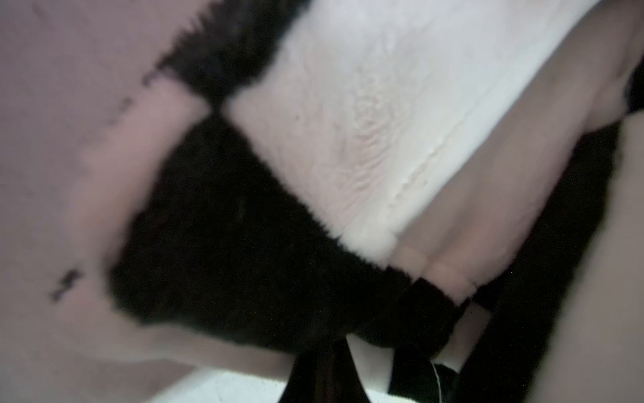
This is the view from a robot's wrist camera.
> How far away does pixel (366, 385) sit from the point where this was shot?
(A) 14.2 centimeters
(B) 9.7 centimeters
(B)
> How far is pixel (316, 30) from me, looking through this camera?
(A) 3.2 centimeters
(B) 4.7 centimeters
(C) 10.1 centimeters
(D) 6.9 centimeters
(B)
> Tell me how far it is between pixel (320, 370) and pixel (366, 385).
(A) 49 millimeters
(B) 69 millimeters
(A)
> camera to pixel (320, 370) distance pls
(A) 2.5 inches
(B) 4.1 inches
(A)
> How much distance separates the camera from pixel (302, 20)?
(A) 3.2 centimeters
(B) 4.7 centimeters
(B)
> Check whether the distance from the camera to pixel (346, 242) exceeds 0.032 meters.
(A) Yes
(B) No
(A)
